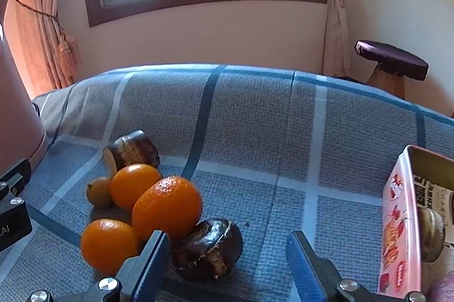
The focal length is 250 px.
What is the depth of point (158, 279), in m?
0.095
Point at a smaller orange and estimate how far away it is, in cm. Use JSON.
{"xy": [135, 186], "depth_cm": 16.8}
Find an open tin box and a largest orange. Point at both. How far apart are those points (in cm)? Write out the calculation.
Open tin box: pixel (399, 216), depth ≈ 13.2 cm
Largest orange: pixel (167, 208), depth ≈ 14.1 cm
Difference across the image ≈ 14.8 cm
Depth difference = 14.1 − 13.2 = 0.9 cm
Straight-line distance = √(difference across the image² + depth difference²) = √(14.8² + 0.9²) = 14.8 cm
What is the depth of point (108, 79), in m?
0.262
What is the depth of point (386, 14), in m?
1.515
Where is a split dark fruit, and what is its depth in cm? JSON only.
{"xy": [206, 249], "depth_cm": 12.2}
